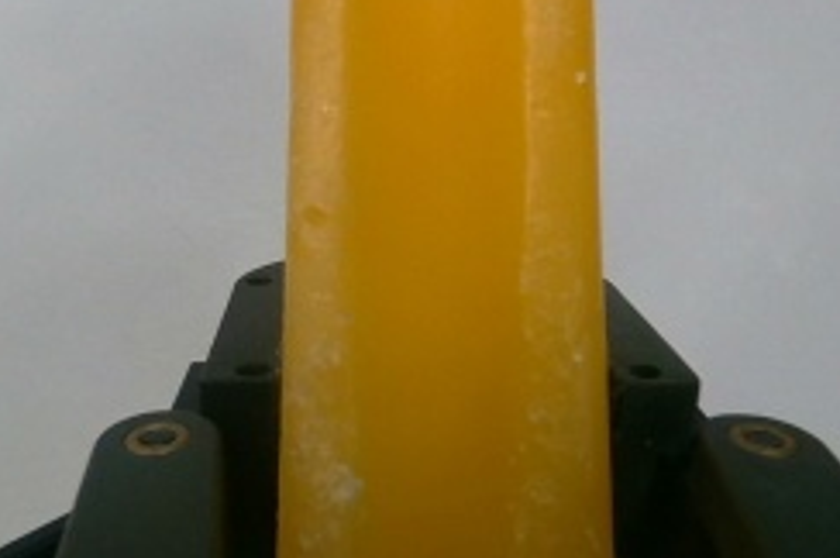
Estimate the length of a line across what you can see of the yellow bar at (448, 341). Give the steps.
True size ≈ 3.2 cm
Edge pixels: (287, 341), (604, 341)
Size in pixels = 604 − 287 = 317 px
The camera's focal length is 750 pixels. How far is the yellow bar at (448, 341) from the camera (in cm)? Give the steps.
Distance from the camera = focal length × true size / size in pixels = 750 × 3.2 / 317 = 7.6 cm
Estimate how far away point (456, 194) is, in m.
0.076
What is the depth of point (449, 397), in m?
0.073
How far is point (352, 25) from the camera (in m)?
0.079
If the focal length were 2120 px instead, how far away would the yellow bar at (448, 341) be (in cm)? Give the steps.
Distance from the camera = focal length × true size / size in pixels = 2120 × 3.2 / 317 = 21.4 cm
